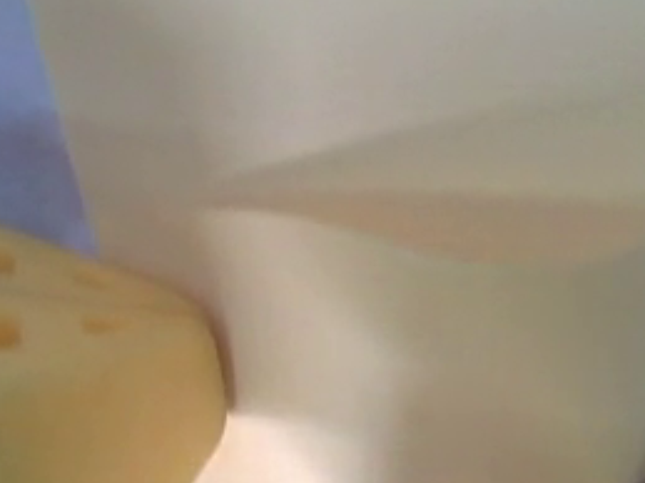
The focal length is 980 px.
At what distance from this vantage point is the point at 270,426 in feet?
0.365

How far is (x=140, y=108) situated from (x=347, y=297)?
0.114 ft

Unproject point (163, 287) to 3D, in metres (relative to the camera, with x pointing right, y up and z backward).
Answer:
(-0.019, -0.005, -0.116)

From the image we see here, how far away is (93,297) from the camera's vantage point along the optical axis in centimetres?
10.7

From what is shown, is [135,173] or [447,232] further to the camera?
[135,173]

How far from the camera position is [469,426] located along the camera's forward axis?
3.66 inches

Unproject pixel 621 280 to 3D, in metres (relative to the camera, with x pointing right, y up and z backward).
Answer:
(0.024, -0.003, -0.080)

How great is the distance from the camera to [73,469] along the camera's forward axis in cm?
8.9

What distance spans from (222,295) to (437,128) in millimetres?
36

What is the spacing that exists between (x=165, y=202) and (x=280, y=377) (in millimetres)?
24

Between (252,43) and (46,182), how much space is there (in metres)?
0.044

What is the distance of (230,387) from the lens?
0.376 ft

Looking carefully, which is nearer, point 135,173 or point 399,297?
point 399,297

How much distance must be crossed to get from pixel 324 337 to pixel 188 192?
0.078ft

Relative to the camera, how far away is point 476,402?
0.092 meters

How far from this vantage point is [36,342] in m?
0.096

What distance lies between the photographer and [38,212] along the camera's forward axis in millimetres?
132

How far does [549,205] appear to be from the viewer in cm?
8.2

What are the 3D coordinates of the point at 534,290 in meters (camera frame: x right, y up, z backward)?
(0.018, -0.004, -0.085)

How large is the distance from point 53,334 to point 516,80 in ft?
0.169
